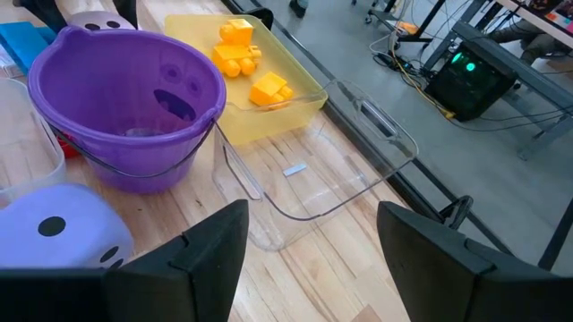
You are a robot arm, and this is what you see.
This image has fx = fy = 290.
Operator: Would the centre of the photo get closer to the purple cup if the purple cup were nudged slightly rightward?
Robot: yes
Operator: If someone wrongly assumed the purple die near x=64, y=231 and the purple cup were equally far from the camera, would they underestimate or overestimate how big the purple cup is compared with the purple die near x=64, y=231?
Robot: underestimate
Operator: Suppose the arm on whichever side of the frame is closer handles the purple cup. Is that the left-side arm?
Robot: yes
